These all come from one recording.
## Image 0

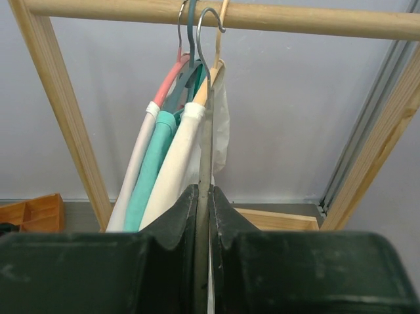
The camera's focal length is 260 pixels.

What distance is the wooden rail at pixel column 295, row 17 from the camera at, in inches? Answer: roughly 11.6 in
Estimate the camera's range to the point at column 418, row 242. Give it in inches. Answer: roughly 20.4 in
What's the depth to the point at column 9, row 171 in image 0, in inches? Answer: roughly 29.5 in
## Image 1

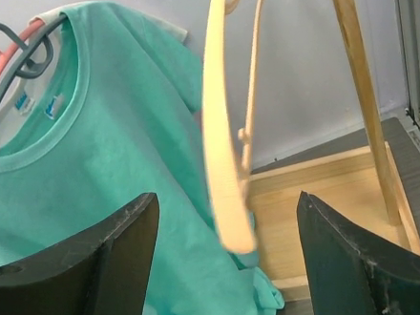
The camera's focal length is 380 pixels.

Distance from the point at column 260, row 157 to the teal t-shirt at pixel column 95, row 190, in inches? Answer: roughly 18.6 in
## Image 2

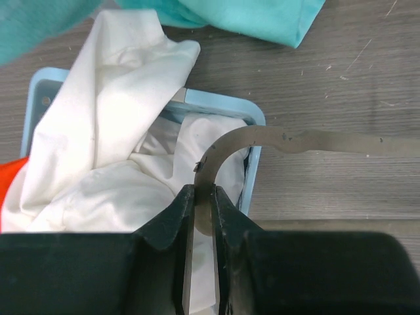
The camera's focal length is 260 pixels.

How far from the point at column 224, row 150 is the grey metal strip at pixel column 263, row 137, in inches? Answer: roughly 1.0 in
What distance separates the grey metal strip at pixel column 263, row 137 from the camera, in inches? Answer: roughly 5.9 in
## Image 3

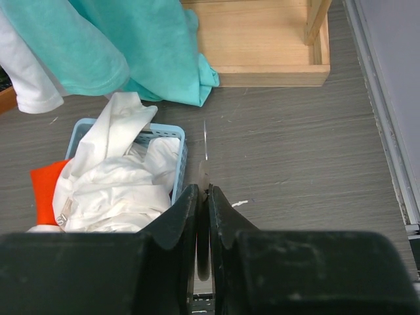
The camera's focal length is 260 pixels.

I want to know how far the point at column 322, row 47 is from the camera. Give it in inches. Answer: roughly 19.2 in
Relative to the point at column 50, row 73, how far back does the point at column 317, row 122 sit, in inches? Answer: roughly 8.7 in
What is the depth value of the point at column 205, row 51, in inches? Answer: roughly 22.5 in
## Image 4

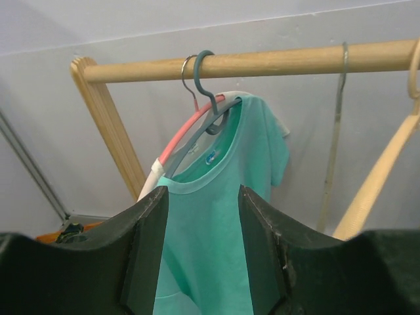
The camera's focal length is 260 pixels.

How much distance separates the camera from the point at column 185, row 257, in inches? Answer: roughly 13.8 in
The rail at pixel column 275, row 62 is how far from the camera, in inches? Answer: roughly 11.2 in
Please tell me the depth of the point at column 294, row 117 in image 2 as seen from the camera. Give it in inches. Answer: roughly 10.5 in
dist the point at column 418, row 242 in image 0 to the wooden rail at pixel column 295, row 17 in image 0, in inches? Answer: roughly 20.3 in
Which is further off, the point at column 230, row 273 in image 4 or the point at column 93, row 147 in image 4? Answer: the point at column 93, row 147 in image 4
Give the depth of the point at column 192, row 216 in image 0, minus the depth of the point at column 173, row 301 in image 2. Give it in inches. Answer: 1.2 in
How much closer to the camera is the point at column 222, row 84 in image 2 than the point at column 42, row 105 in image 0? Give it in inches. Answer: 13.8 in
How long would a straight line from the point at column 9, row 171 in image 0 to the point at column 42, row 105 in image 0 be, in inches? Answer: roughly 10.7 in
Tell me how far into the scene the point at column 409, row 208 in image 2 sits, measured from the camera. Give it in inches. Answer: roughly 9.8 in
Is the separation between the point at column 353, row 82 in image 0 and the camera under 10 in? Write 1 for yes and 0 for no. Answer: 0
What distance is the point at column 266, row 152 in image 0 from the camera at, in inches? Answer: roughly 29.1 in
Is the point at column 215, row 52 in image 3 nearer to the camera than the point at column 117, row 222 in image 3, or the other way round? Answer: the point at column 117, row 222 in image 3
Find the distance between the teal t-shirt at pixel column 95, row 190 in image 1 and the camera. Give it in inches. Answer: roughly 16.7 in
